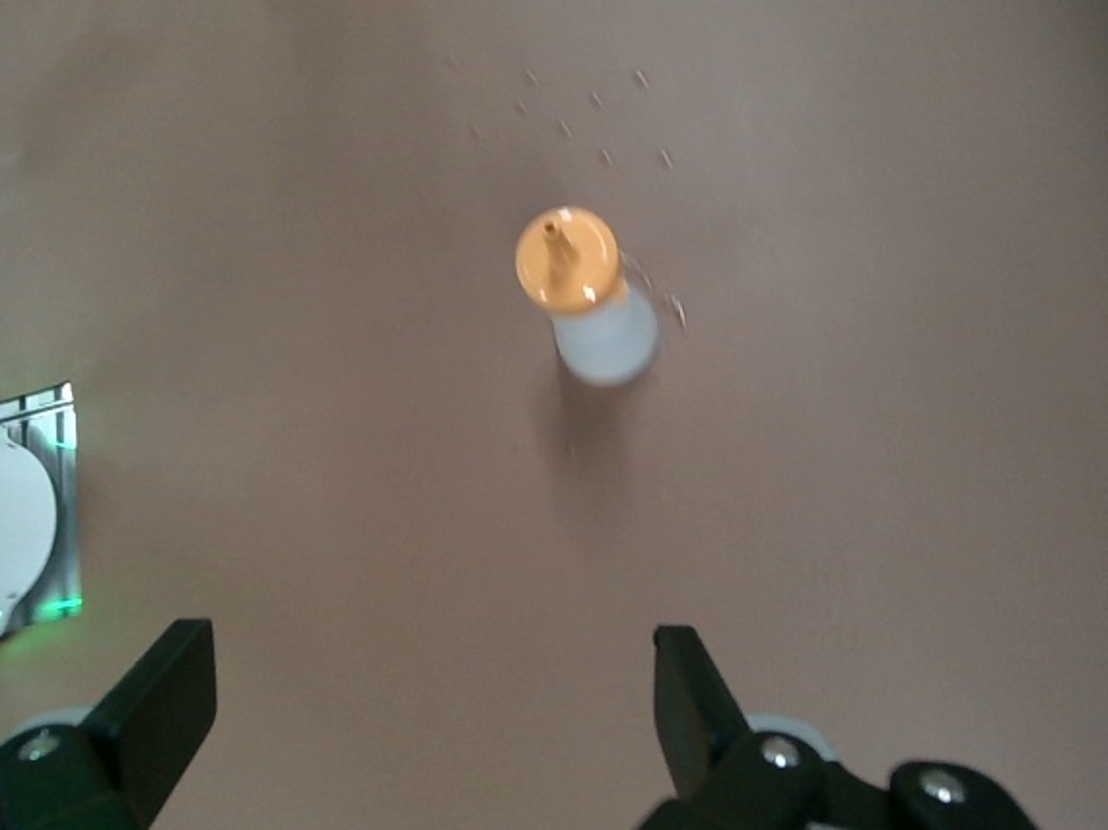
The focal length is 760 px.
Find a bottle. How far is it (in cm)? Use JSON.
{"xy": [570, 265], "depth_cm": 37.2}
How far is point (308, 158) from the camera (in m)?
0.63
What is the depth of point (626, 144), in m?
0.56
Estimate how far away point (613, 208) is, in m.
0.55
